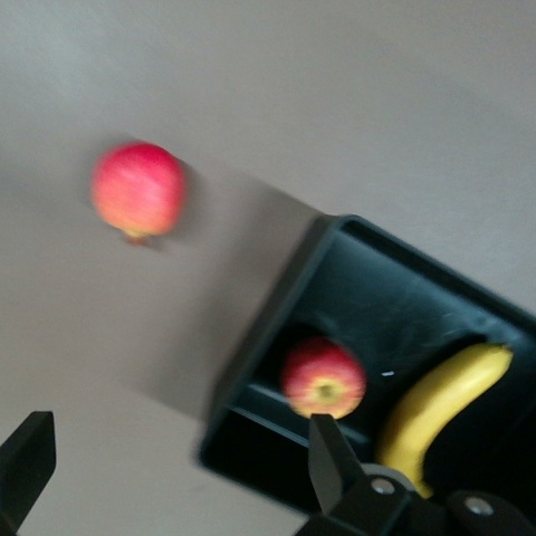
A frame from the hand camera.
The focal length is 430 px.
> How far away is the apple from the hand's fingertips? Use cm. Return JSON.
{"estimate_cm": 23.5}
> Robot, is the banana under 20 cm from your finger tips? Return JSON.
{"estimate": false}
